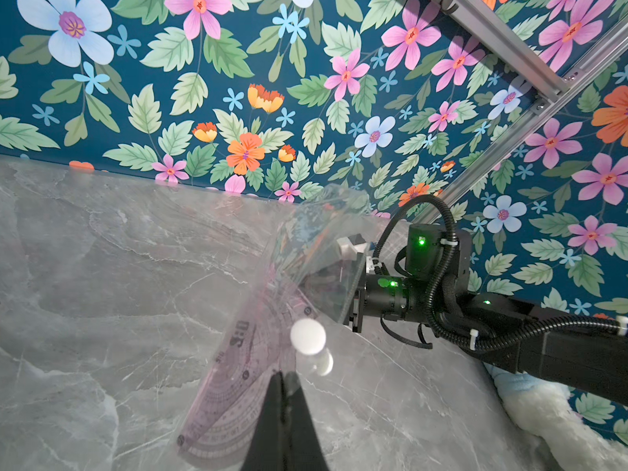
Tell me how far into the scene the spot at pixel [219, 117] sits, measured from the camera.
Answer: 0.422 metres
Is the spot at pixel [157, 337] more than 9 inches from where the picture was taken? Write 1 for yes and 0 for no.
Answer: 1
